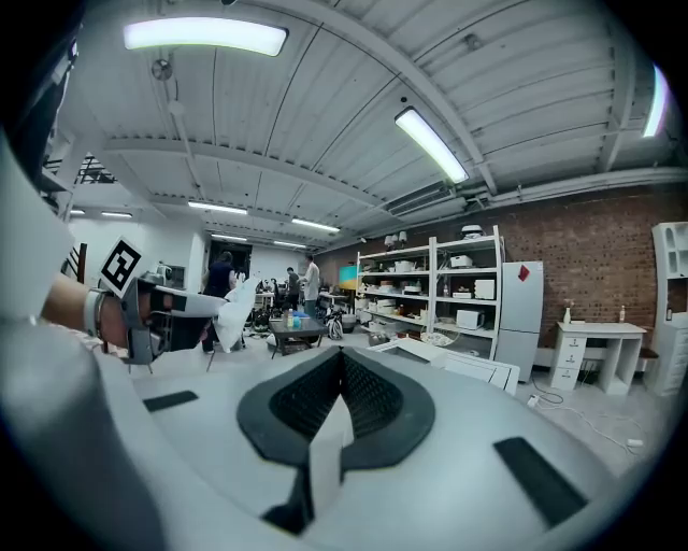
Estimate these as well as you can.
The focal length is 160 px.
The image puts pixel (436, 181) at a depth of 2.07 meters.
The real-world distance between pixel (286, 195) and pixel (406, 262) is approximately 2.73 meters.
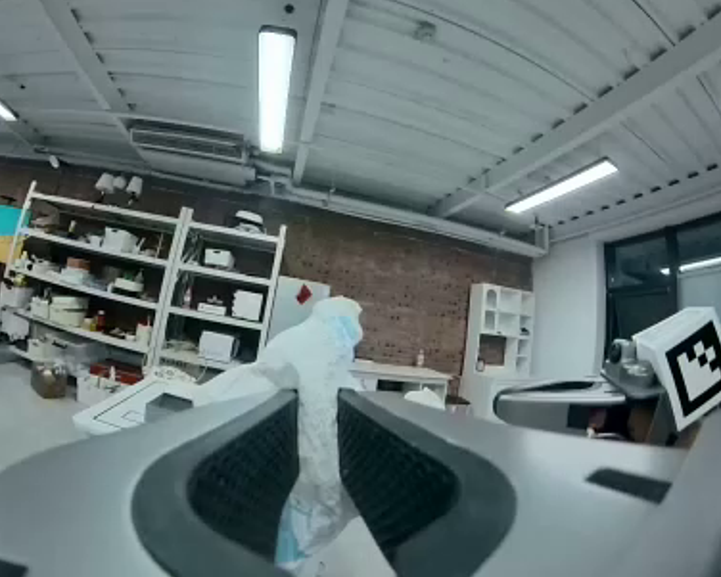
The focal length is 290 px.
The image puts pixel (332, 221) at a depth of 3.48 meters.
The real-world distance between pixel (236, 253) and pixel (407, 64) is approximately 2.56 meters.
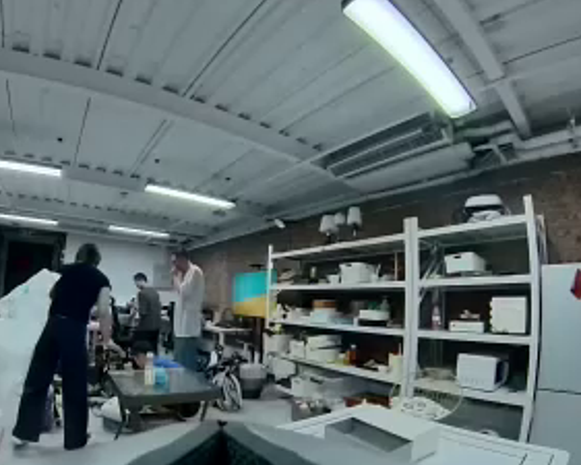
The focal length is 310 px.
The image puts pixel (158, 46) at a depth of 1.90 meters.
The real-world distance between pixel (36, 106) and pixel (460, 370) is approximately 4.26 meters.
